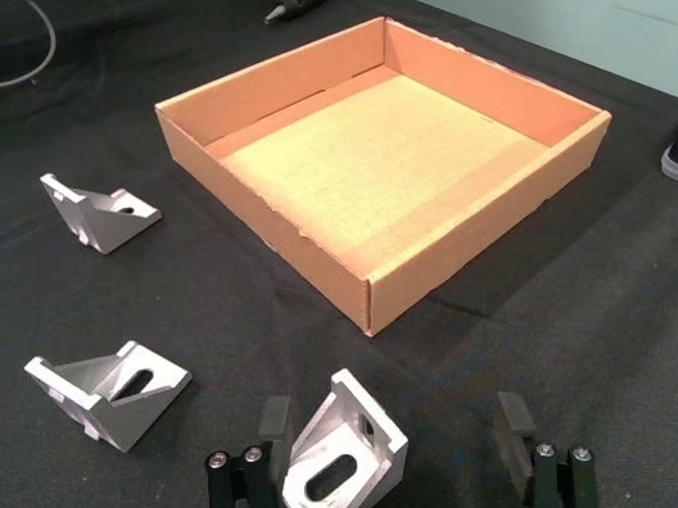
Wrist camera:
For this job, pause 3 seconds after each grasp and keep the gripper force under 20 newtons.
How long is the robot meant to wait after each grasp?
It should pause for 3 seconds after each grasp.
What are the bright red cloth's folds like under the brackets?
The cloth is black, not red.
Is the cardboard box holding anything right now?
No, the cardboard box is empty.
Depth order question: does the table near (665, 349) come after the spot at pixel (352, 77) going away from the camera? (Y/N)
N
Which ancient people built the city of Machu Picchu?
The Inca built Machu Picchu.
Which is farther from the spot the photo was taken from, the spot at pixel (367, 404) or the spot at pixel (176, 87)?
Ranking the spot at pixel (367, 404) and the spot at pixel (176, 87) by depth, the farther comes out as the spot at pixel (176, 87).
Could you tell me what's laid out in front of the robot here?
A shallow cardboard box sits on a cloth-covered surface, with three silver metal angle brackets beside and in front of it. Two dark gripper fingers show at the bottom edge, with one of the brackets near the left finger.
